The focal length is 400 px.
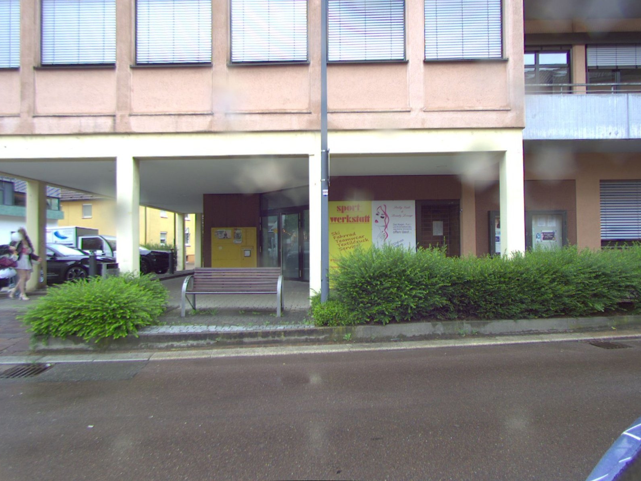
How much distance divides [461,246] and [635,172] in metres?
4.92

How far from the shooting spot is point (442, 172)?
1071cm

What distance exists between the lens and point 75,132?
8.08 m

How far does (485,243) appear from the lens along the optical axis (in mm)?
10698

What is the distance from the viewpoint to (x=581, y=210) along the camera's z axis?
1066 centimetres

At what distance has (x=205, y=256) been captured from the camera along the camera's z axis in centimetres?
1402

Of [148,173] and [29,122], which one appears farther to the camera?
[148,173]

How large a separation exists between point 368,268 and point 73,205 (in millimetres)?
41653

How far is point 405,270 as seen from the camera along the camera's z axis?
644 centimetres

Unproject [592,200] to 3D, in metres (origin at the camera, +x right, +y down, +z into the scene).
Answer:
(7.23, -1.03, 10.64)

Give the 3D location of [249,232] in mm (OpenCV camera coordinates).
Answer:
(-2504, -285, 14036)

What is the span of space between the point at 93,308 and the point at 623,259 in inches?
347

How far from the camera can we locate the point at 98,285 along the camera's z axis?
6.07 meters

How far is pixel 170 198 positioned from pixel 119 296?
1051cm

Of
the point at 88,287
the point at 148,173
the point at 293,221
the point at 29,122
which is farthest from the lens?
the point at 293,221

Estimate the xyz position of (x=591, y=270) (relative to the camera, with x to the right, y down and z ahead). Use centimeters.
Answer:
(474, 51, 702)

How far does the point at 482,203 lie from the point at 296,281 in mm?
5757

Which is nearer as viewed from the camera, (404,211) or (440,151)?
(440,151)

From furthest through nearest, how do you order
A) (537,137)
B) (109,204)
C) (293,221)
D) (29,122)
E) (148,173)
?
(109,204) > (293,221) > (148,173) > (537,137) > (29,122)

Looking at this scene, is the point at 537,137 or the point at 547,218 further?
the point at 547,218

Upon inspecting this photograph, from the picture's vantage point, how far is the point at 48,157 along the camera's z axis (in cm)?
815

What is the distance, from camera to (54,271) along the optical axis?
11.6m

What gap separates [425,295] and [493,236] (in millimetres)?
5004
